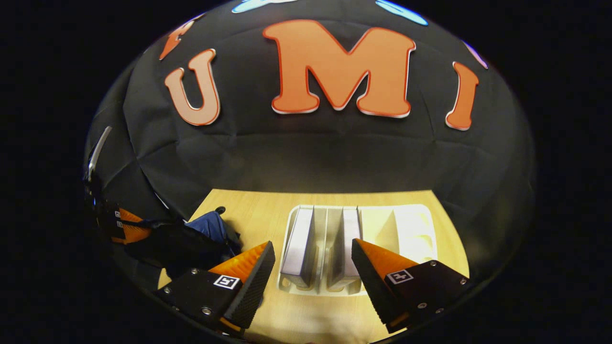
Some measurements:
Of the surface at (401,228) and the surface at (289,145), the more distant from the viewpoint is the surface at (289,145).
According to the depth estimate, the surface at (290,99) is 329mm from the camera.
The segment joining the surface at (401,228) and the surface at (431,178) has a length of 371mm.
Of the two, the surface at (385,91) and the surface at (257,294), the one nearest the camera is the surface at (257,294).
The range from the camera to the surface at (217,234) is 375mm.
